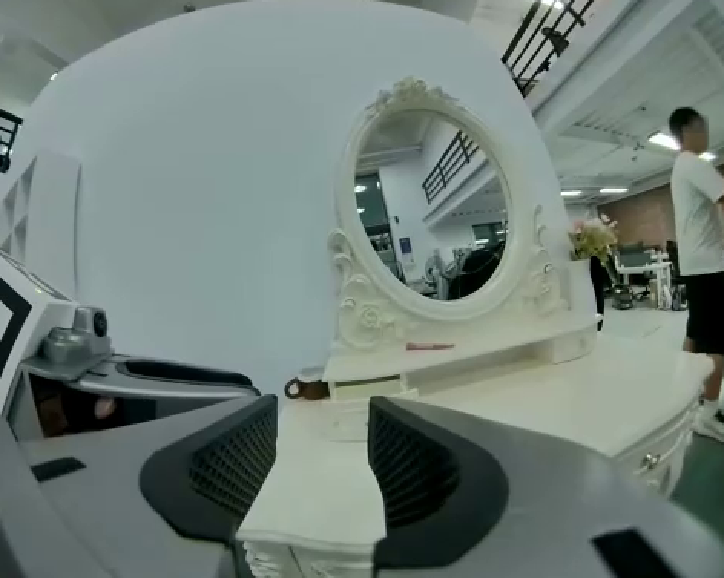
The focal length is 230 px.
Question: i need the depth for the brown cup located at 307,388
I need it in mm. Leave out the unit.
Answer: 545

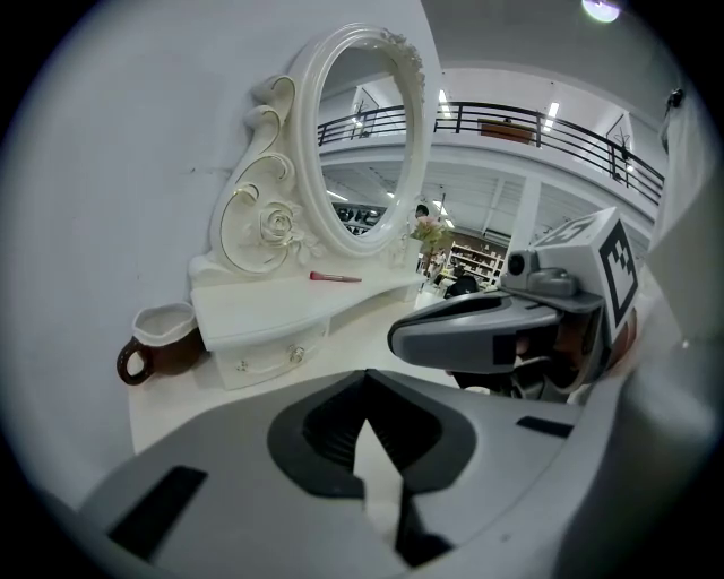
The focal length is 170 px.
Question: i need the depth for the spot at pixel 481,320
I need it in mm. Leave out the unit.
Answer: 70

